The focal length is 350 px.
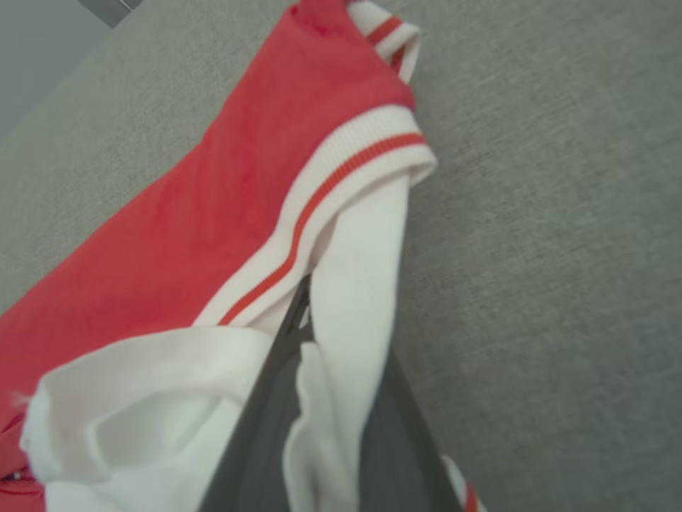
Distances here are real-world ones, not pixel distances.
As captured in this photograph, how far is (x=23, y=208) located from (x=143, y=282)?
0.525ft

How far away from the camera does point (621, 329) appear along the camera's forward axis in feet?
0.272

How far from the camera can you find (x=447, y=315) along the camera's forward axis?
97 mm

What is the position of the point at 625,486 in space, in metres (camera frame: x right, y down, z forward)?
(0.061, 0.049, 0.076)

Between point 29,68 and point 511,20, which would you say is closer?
point 511,20

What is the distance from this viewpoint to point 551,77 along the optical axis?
4.07 inches

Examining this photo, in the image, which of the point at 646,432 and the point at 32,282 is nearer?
the point at 646,432

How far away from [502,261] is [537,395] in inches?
1.31

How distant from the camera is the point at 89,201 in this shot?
17.7 cm

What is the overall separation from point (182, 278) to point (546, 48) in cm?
13.9

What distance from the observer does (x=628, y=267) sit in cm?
8.5

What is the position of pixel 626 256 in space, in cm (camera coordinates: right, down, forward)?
(6.8, 0.0, 8.6)

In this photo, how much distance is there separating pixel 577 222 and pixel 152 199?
0.147m

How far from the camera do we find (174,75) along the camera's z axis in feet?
0.592

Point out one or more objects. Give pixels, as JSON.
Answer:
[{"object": "white cloth", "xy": [353, 284]}]

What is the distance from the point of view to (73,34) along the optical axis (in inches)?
19.73

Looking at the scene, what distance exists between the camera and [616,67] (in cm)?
9.7

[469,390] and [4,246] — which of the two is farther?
[4,246]
